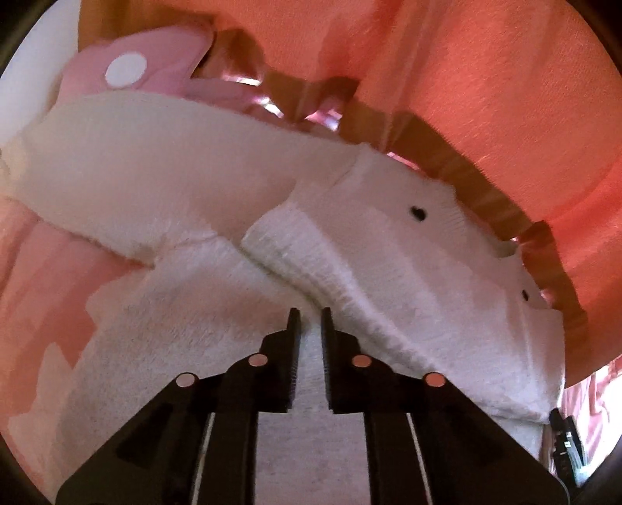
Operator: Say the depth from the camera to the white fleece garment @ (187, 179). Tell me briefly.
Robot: 6.4 inches or so.
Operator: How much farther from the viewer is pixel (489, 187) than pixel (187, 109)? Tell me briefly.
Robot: 1.7 inches more distance.
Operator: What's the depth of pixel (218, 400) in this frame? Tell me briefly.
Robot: The camera is 2.4 inches from pixel (218, 400).
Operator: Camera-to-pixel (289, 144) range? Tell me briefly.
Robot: Roughly 8.6 inches from the viewpoint.
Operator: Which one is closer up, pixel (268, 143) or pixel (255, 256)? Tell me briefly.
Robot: Pixel (255, 256) is closest.
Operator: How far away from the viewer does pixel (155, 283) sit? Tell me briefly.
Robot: Close to 4.5 inches.
